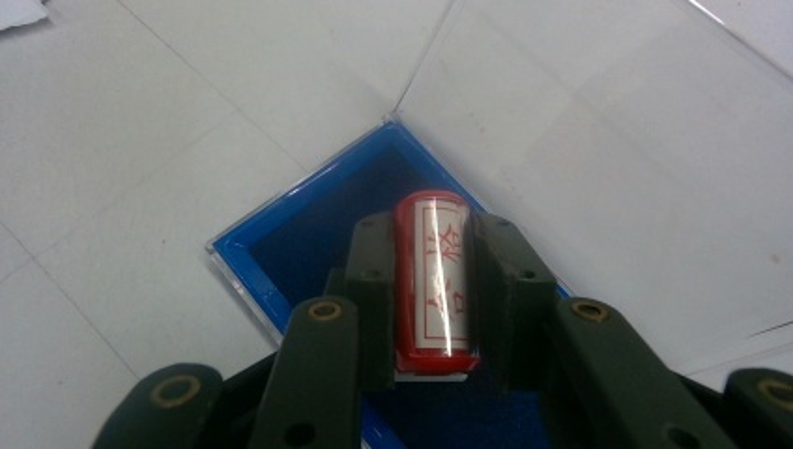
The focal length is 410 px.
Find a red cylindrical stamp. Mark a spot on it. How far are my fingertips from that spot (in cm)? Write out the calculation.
Where the fingertips would meet: pixel (428, 247), depth: about 11.2 cm
Red cylindrical stamp: pixel (431, 214), depth: about 10.1 cm
Ahead = object depth - fingertip depth = 10.1 - 11.2 = -1.1 cm
Right of the fingertips: about 0.0 cm
Down from the fingertips: about -0.9 cm
Straight-line distance = sqrt(ahead^2 + right^2 + down^2) = sqrt((-1.1)^2 + 0.0^2 + (-0.9)^2) = 1.4 cm
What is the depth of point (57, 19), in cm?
17.9
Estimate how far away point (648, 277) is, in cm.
17.1
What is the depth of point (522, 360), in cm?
7.7
